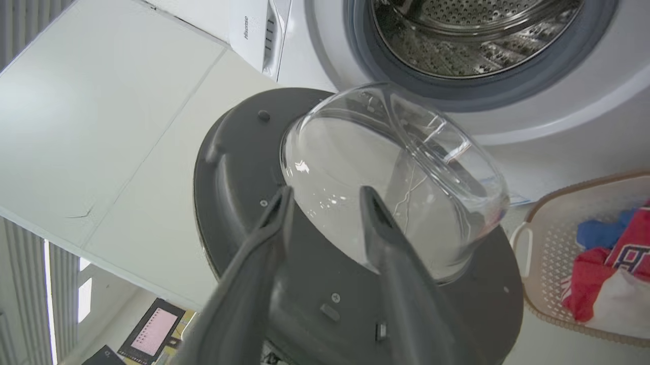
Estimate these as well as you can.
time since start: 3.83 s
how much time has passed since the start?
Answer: 3.83 s
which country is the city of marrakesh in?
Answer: morocco
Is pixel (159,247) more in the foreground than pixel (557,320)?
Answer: no
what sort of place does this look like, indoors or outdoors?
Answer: indoors
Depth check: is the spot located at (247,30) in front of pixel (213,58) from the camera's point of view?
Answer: yes
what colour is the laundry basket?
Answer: beige
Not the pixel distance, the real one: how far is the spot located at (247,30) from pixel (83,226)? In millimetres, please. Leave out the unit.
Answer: 1026
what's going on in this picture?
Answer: a gripper is in front of an open front-loading washing machine door, with a basket of clothes off to the side.
